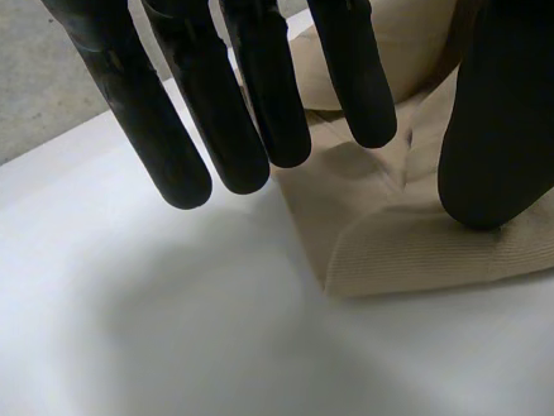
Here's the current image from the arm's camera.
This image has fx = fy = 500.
Estimate the distance from the camera to point 177,352. Report lengths in inches. Leave out the unit.
Answer:
5.1
Estimate the distance from the camera to point 224,144. Report lengths in inches. Leave out the unit.
Answer:
5.1
Estimate the distance from the camera to point 53,309. Report lengths in inches. Leave out the unit.
Answer:
6.8
Estimate the distance from the camera to point 377,17. Report lengths in inches. Leave out the unit.
Answer:
7.3
Estimate the distance from the camera to point 205,70. Report lengths in inches. Leave out the unit.
Answer:
4.9
